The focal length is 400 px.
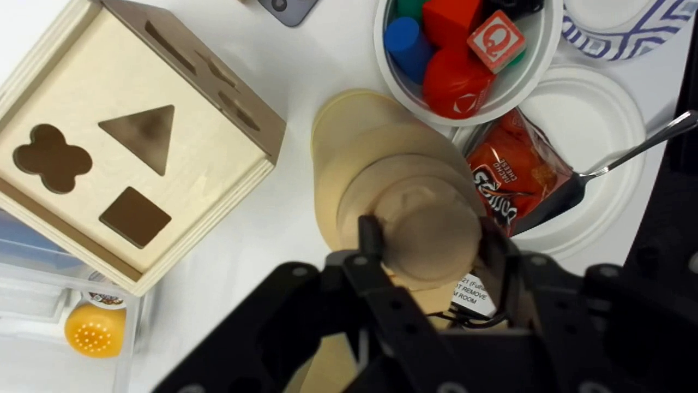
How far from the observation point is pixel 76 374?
47.6 cm

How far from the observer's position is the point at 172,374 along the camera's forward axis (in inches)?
3.22

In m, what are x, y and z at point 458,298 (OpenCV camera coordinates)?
(0.117, 0.111, 0.441)

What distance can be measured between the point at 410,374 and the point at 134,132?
0.818 feet

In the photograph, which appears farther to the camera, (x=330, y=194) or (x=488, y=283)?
(x=330, y=194)

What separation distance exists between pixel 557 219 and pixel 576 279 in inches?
14.55

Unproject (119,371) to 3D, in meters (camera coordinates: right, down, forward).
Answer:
(-0.201, 0.150, 0.346)

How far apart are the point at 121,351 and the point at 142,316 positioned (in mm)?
125

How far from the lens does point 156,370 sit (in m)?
0.487

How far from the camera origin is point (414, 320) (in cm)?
9.1

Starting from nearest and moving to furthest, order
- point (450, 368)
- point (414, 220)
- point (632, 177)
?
point (450, 368) → point (414, 220) → point (632, 177)

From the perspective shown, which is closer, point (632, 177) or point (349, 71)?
point (349, 71)

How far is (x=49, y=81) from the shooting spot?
0.239m

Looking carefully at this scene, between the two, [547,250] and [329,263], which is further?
[547,250]

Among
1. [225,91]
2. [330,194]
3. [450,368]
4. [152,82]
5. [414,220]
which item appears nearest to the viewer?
[450,368]

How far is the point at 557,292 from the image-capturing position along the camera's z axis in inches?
4.01

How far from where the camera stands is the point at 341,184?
0.685 feet

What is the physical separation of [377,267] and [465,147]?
30.4cm

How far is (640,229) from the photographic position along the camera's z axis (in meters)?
0.492

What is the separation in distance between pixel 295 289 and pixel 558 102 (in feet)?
1.282

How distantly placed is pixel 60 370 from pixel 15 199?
32.5cm

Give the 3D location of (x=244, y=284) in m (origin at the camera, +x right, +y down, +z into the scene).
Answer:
(-0.122, 0.098, 0.452)

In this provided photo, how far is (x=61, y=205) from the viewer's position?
0.875 feet
